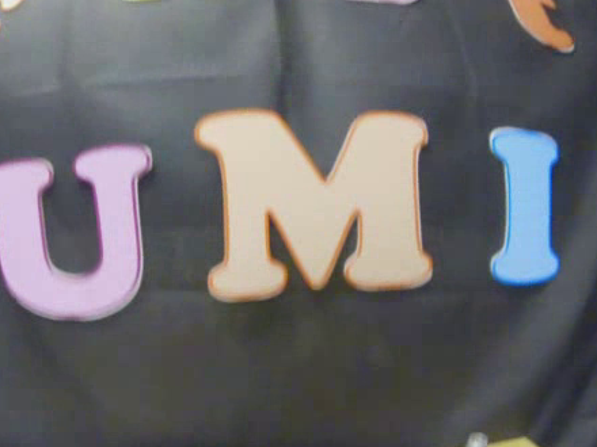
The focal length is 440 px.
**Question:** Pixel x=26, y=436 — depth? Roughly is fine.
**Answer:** 60cm

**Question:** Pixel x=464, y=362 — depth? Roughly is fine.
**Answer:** 72cm

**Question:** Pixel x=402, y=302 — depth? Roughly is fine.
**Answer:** 71cm

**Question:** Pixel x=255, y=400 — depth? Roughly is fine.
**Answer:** 66cm

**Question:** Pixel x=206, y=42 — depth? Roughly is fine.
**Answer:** 70cm

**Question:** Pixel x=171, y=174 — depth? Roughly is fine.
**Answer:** 68cm

